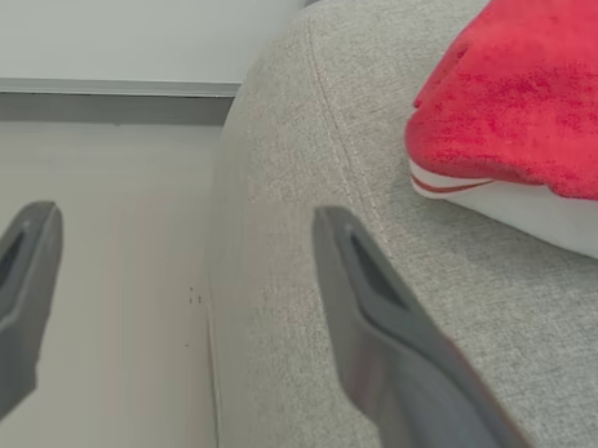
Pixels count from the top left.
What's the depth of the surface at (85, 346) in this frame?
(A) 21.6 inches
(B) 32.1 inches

(A)

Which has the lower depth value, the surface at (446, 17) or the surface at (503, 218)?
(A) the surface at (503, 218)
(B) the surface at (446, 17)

(A)

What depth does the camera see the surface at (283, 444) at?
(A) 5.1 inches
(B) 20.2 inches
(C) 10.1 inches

(C)

